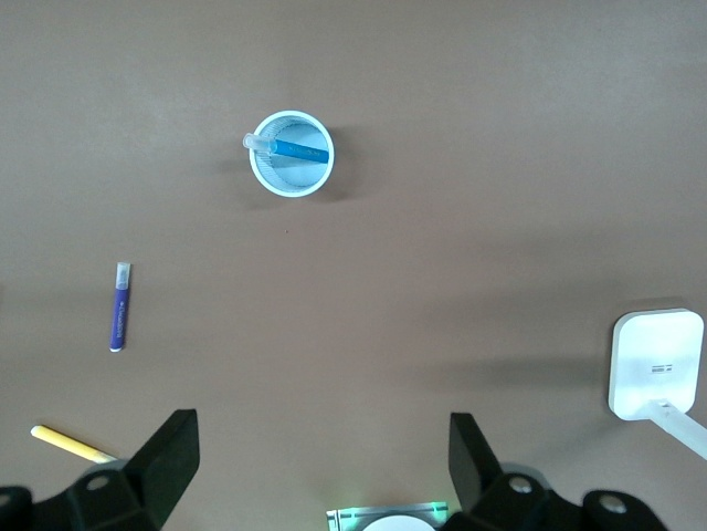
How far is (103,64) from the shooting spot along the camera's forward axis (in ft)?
1.720

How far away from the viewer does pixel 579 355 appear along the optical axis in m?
0.615

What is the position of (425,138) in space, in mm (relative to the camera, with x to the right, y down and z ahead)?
(89, -163, 543)

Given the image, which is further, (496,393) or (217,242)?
(496,393)

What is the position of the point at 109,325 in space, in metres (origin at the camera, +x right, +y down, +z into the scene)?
(-0.352, 0.084, 0.608)

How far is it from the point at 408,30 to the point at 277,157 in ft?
0.726

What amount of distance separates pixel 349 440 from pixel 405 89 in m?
0.505

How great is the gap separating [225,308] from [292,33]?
0.366 metres

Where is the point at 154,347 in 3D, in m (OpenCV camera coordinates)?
(-0.292, 0.117, 0.616)

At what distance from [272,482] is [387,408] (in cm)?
22.2

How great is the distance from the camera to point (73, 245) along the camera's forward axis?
1.902 ft

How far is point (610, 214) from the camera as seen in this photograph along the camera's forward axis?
0.566 meters

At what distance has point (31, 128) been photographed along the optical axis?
54.3cm

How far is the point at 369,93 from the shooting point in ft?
1.741

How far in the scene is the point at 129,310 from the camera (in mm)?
601

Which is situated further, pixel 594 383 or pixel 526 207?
pixel 594 383

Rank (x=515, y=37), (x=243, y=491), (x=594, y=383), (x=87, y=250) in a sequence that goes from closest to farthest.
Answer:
1. (x=515, y=37)
2. (x=87, y=250)
3. (x=594, y=383)
4. (x=243, y=491)

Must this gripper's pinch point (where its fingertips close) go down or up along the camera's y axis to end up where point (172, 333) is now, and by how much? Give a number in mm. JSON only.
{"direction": "down", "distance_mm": 35}

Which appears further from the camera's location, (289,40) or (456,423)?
(289,40)

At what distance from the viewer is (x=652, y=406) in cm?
60.7

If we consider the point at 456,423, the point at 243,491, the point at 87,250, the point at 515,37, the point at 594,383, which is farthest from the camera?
the point at 243,491

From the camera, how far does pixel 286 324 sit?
1.985ft

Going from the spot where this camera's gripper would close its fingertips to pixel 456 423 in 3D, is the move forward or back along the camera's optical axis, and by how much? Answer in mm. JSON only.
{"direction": "back", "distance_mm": 25}

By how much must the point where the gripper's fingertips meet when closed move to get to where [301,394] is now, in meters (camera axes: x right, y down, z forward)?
(-0.071, 0.128, 0.468)

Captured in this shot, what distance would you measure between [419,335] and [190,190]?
0.369m

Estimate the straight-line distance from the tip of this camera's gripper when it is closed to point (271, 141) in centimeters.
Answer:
36.2

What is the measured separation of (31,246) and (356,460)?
55.9 centimetres
